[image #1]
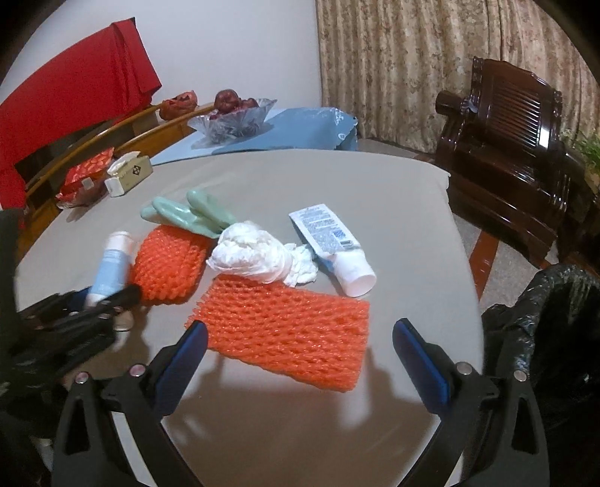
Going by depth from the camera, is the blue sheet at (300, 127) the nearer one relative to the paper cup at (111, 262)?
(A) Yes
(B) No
B
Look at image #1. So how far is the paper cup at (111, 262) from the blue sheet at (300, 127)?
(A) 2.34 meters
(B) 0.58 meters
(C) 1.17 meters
B
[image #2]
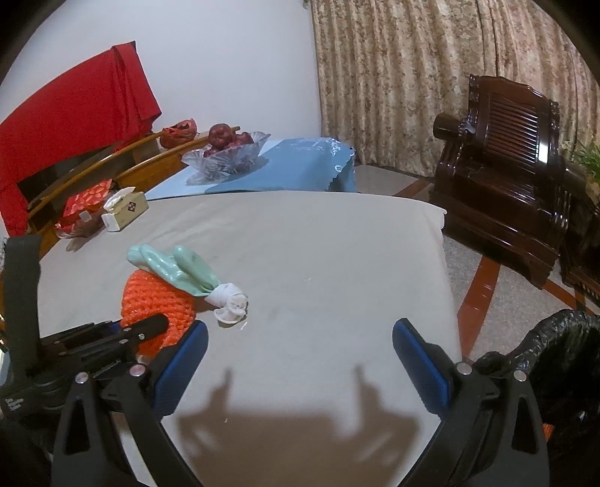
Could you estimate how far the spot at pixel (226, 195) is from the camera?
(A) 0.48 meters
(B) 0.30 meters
A
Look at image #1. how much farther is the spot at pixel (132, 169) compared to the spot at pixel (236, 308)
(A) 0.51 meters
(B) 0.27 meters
B
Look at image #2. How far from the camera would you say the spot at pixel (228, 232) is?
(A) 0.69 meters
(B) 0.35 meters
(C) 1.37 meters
B
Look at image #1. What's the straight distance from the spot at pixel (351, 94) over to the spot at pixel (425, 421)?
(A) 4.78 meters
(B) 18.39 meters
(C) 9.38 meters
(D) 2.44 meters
D
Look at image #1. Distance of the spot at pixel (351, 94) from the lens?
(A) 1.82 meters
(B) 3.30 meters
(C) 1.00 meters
A
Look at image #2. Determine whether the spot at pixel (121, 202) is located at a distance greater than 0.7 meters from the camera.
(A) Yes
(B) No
B
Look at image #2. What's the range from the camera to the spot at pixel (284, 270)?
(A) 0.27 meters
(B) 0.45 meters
A
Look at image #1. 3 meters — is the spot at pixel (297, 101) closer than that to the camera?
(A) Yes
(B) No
A
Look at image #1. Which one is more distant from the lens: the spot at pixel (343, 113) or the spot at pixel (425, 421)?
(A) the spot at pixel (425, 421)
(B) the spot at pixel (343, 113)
B
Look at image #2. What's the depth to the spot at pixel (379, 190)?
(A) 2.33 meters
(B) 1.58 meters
B
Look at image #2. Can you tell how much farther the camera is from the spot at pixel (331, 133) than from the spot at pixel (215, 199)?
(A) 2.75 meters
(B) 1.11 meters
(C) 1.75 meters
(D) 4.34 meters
C
